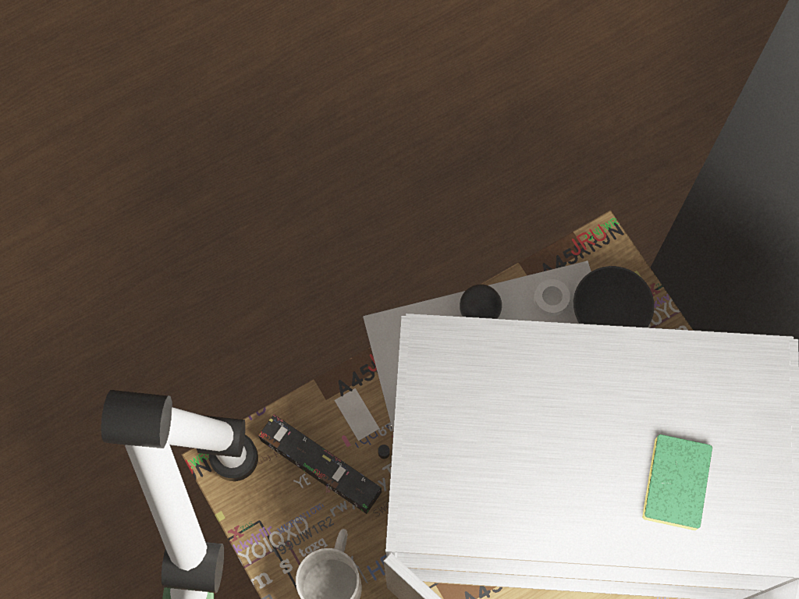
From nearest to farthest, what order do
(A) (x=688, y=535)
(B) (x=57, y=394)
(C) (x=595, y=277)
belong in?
1. (A) (x=688, y=535)
2. (C) (x=595, y=277)
3. (B) (x=57, y=394)

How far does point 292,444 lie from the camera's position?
205.7 cm

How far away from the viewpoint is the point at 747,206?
2.260 metres

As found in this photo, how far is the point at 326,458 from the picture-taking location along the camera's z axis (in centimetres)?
204.9

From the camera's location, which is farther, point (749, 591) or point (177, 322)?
point (177, 322)

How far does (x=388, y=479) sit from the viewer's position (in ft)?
6.836

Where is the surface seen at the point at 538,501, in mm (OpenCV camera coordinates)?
(177, 258, 1735)

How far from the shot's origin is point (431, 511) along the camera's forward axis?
5.684 feet

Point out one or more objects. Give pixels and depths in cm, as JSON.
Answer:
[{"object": "ball", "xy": [481, 303], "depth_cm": 209.8}, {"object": "sponge", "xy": [677, 482], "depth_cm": 171.7}]

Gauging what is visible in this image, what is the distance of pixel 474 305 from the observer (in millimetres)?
2100

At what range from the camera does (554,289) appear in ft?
7.117

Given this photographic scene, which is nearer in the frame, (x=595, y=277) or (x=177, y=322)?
(x=595, y=277)

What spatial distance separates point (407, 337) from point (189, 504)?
1.456 feet

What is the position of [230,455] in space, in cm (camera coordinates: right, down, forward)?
(-23.8, 22.0, 192.5)

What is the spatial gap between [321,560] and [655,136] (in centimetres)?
150.5

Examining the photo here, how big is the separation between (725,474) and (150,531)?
147.4 centimetres

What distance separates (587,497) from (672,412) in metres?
0.159

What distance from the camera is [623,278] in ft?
7.055
